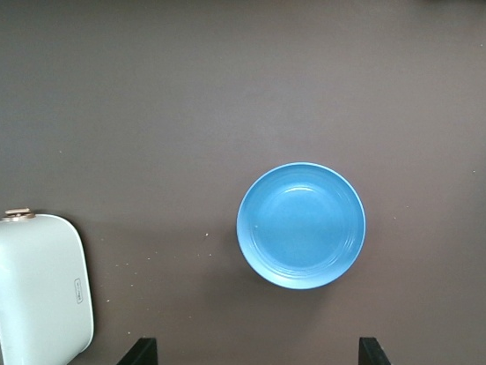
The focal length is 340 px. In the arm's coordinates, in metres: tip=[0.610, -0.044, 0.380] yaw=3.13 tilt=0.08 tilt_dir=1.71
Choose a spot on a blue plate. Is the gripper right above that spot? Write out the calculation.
Blue plate: at (300, 216)
Going straight down, the gripper lands at: (271, 214)
Offset right in the picture ≈ 0.045 m
Offset up in the picture ≈ -0.003 m
Picture right, in the arm's axes = (cos(yaw), sin(yaw)) = (cos(3.13), sin(3.13)) = (-1.000, 0.012)
Picture up, in the arm's axes = (-sin(yaw), cos(yaw)) = (-0.012, -1.000)
Move = offset right × picture right + offset up × picture up = 0.045 × (-1.000, 0.012) + (-0.003) × (-0.012, -1.000) = (-0.045, 0.004) m
Target = tip + move = (0.610, -0.044) + (-0.045, 0.004) = (0.565, -0.040) m
Distance to move = √((-0.045)² + 0.004²) = 0.045 m
Lined up (within 0.02 m)? 0.045 ≥ 0.02, so no
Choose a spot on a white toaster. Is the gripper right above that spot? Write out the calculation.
White toaster: at (44, 308)
Going straight down, the gripper lands at: (271, 214)
Offset right in the picture ≈ -0.294 m
Offset up in the picture ≈ -0.095 m
Picture right, in the arm's axes = (cos(yaw), sin(yaw)) = (cos(3.13), sin(3.13)) = (-1.000, 0.012)
Picture up, in the arm's axes = (-sin(yaw), cos(yaw)) = (-0.012, -1.000)
Move = offset right × picture right + offset up × picture up = -0.294 × (-1.000, 0.012) + (-0.095) × (-0.012, -1.000) = (0.295, 0.091) m
Target = tip + move = (0.610, -0.044) + (0.295, 0.091) = (0.905, 0.047) m
Distance to move = √(0.295² + 0.091²) = 0.309 m
Lined up (within 0.02 m)? 0.309 ≥ 0.02, so no
